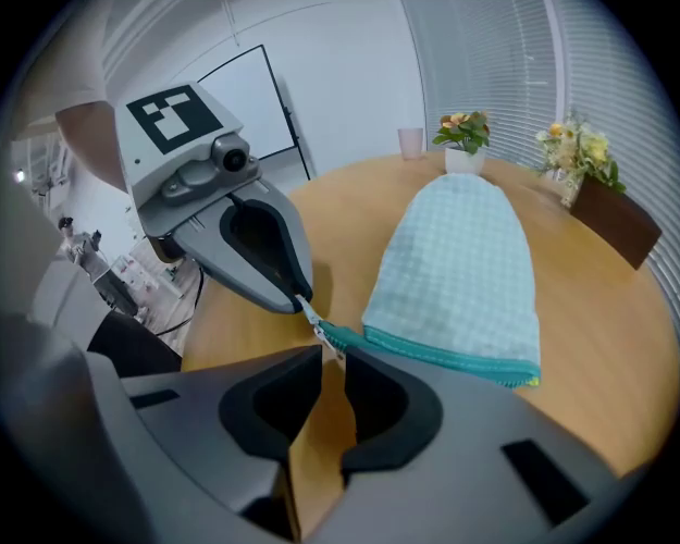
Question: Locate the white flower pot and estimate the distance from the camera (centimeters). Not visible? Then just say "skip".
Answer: <462, 157>, 23.9cm

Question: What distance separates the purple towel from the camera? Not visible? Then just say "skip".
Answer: skip

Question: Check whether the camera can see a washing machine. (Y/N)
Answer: N

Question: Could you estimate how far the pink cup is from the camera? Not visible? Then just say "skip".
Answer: 41.6cm

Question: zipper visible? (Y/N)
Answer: Y

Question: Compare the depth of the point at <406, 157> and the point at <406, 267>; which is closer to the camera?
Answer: the point at <406, 267>

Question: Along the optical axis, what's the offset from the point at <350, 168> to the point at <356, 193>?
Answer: -17.6cm

